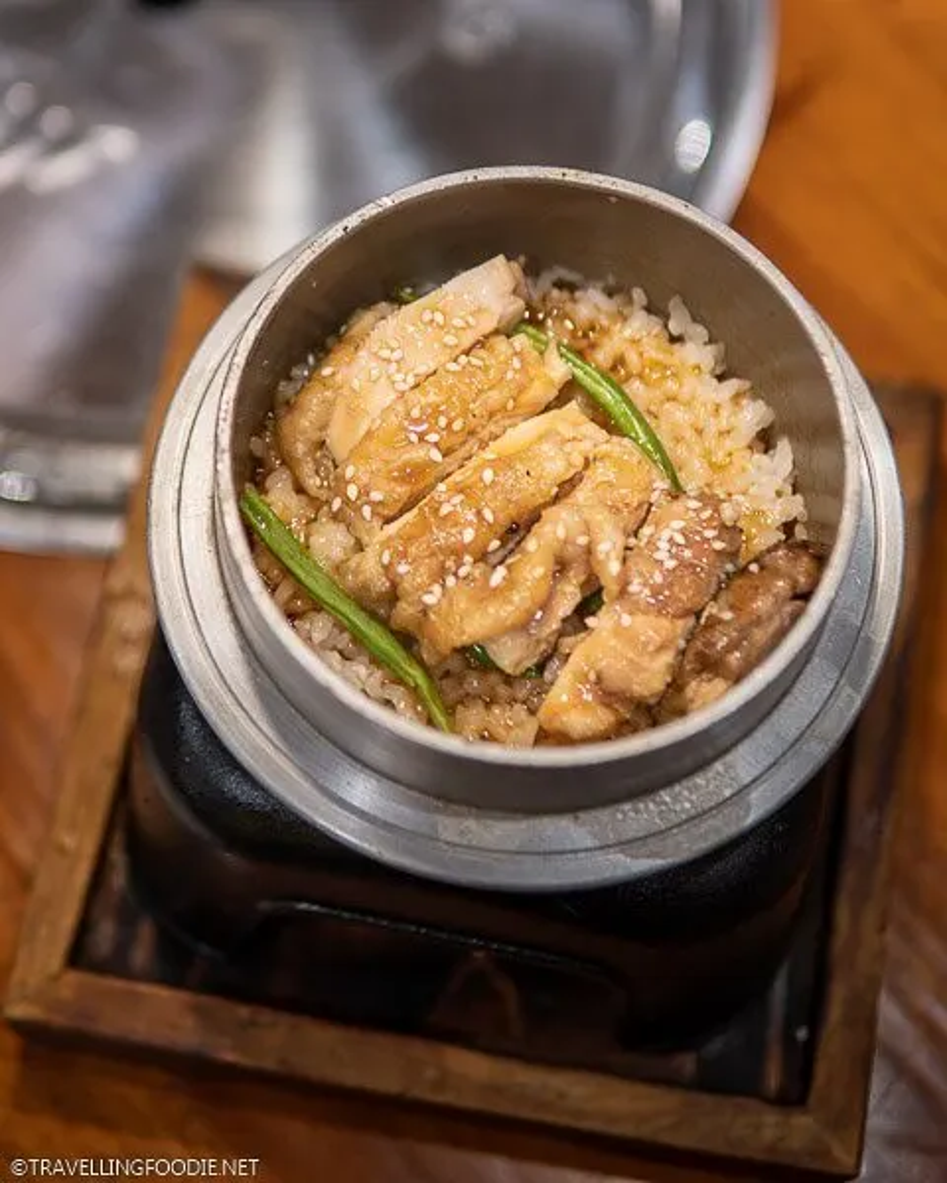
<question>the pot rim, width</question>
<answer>~12.9 cm.</answer>
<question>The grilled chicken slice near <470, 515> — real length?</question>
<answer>~6.2 cm.</answer>
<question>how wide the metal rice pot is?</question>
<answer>~16.4 cm.</answer>
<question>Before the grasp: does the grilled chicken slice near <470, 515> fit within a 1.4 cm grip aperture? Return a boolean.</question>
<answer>False</answer>
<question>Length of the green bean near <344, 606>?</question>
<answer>~6.7 cm.</answer>
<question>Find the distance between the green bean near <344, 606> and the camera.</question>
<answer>~46.7 cm.</answer>
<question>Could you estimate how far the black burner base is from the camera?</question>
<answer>~52.8 cm.</answer>
